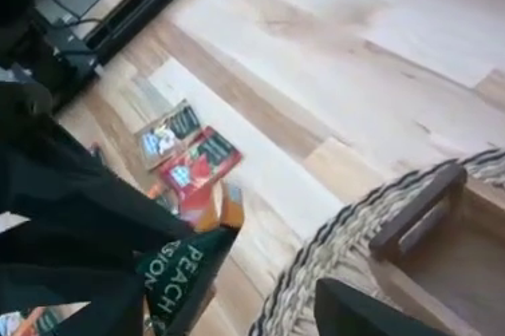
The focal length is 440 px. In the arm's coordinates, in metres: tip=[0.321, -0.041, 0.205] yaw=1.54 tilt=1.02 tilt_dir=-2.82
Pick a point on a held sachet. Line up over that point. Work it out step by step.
Held sachet: at (185, 285)
Spot straight below the gripper: (231, 291)
Gap right in the picture ≈ -0.009 m
Gap up in the picture ≈ 0.001 m
Picture right, in the arm's axes = (cos(yaw), sin(yaw)) = (cos(1.54), sin(1.54)) = (0.031, 1.000)
Picture up, in the arm's axes = (-sin(yaw), cos(yaw)) = (-1.000, 0.031)
Move = gap right * picture right + gap up * picture up = -0.009 * (0.031, 1.000) + 0.001 * (-1.000, 0.031) = (-0.001, -0.009) m
New position = tip + move = (0.321, -0.041) + (-0.001, -0.009) = (0.320, -0.050) m
Length of the move = sqrt((-0.001)^2 + (-0.009)^2) = 0.009 m
Lined up before moving (within 0.02 m)? 0.009 < 0.02, so yes
